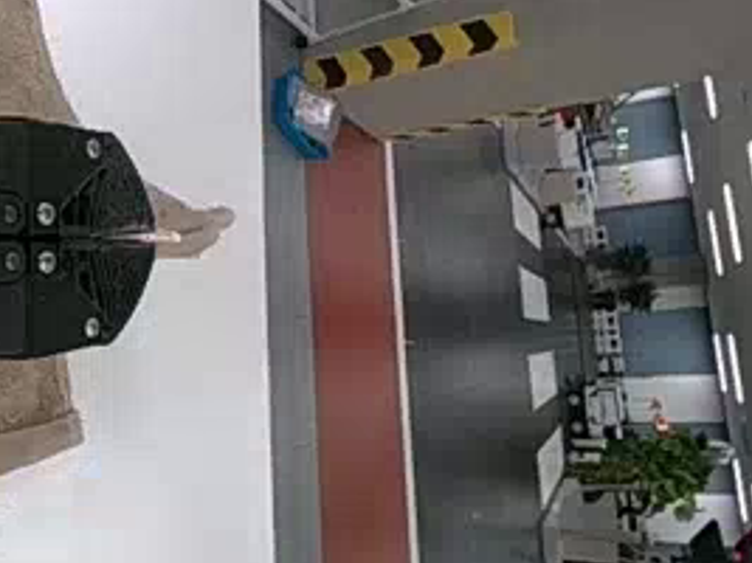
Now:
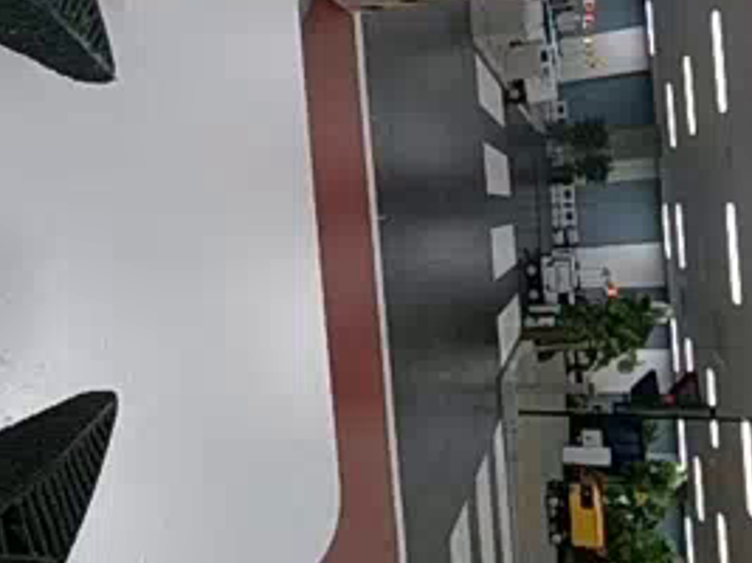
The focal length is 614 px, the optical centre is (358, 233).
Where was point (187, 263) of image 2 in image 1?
[80, 416]
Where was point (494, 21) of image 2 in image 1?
[527, 149]
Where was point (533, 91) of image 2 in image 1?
[570, 216]
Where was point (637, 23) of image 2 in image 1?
[674, 153]
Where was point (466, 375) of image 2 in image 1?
[501, 516]
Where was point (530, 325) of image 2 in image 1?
[575, 460]
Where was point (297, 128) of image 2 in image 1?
[246, 265]
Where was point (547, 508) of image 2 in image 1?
out of view
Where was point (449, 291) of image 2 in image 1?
[482, 422]
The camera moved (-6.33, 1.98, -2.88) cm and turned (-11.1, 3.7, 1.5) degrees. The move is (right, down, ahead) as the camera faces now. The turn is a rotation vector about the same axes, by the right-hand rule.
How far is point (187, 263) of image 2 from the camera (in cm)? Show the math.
In image 1: (80, 416)
Lens distortion: small
Without the rotation = (80, 416) rotated by (11.1, -3.7, -1.5) degrees = (46, 303)
Disparity in x = 46 - 187 = -141 px
Pixels from centre = 46 - 358 = -312 px
Depth = (focal length * move right - pixels from centre * move ahead) / disparity = (614 * (-6.33) - (-312) * (-2.88)) / (-141) = (-3886.62 - 898.56) / (-141) = -4785.18 / (-141) = 33.9 cm
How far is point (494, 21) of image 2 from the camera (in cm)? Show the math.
In image 1: (527, 149)
Lens distortion: small
Without the rotation = (527, 149) rotated by (11.1, -3.7, -1.5) degrees = (488, 21)
Disparity in x = 488 - 494 = -6 px, too small to triangulate
Depth ~ 684.2 cm
